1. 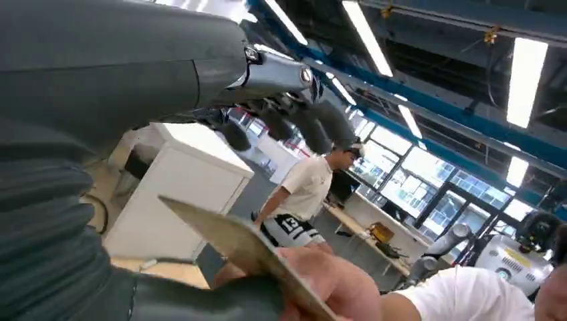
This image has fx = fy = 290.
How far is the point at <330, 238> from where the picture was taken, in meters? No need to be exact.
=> 2.1 m.
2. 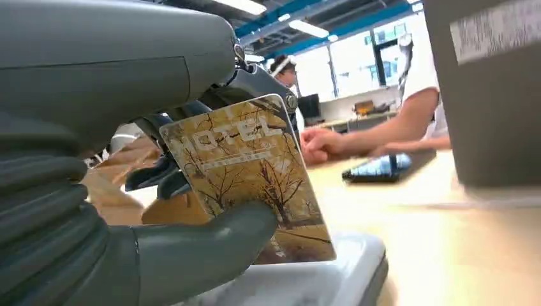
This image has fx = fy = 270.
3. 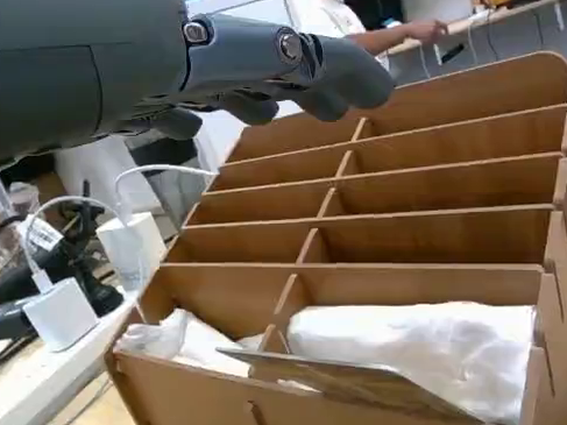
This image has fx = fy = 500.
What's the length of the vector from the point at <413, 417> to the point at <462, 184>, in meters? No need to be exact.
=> 0.1 m.
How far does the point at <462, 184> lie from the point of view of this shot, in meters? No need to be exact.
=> 0.2 m.
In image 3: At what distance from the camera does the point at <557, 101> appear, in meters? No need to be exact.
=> 0.2 m.
